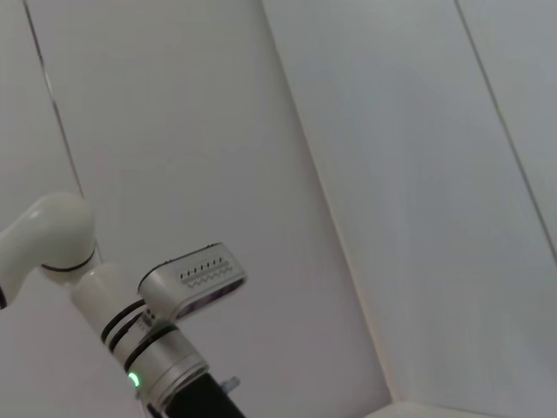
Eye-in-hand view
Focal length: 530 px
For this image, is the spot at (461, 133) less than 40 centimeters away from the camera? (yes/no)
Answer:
no
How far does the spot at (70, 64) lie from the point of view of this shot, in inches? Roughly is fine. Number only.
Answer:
32
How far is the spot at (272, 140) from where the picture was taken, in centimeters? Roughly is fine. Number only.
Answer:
91
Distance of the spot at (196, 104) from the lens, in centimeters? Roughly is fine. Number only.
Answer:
87
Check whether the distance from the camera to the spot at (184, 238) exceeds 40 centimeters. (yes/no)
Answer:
yes
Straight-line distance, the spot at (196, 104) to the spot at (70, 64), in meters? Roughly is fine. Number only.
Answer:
0.20
